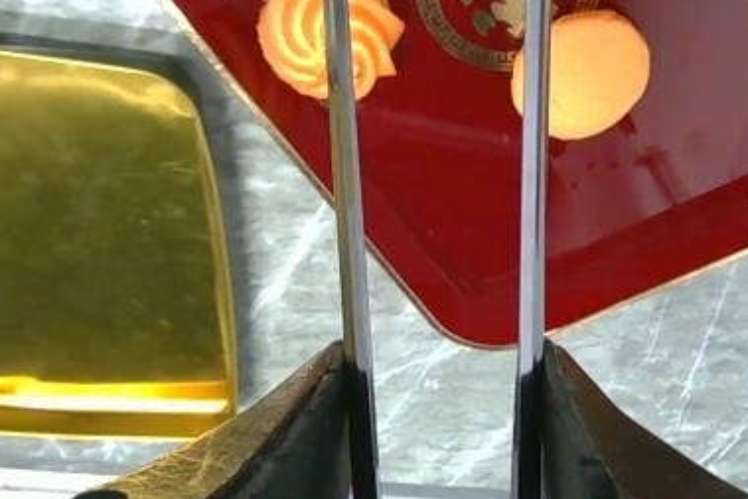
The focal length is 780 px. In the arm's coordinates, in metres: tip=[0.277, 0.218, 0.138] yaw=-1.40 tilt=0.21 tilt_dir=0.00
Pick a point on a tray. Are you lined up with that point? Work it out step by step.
Tray: at (715, 133)
Going straight down, the gripper lands at: (446, 83)
Gap right in the picture ≈ 0.091 m
Gap up in the picture ≈ -0.022 m
Picture right, in the arm's axes = (cos(yaw), sin(yaw)) = (cos(-1.40), sin(-1.40)) = (0.170, -0.985)
Picture up, in the arm's axes = (-sin(yaw), cos(yaw)) = (0.985, 0.170)
Move = gap right × picture right + gap up × picture up = 0.091 × (0.170, -0.985) + (-0.022) × (0.985, 0.170) = (-0.006, -0.093) m
New position = tip + move = (0.277, 0.218) + (-0.006, -0.093) = (0.271, 0.125) m
Distance to move = √((-0.006)² + (-0.093)²) = 0.093 m
Lined up (within 0.02 m)? 0.093 ≥ 0.02, so no
